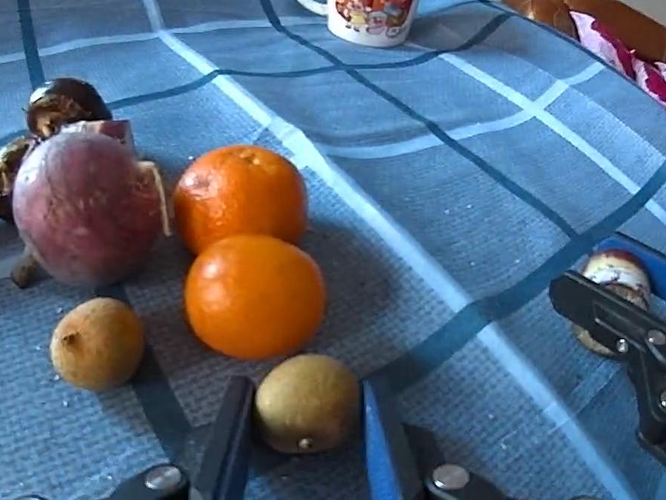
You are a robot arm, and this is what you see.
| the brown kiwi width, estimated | 26 mm. |
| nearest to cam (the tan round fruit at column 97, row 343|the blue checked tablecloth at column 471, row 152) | The tan round fruit. |
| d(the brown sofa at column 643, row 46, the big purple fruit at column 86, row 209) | 3069 mm. |
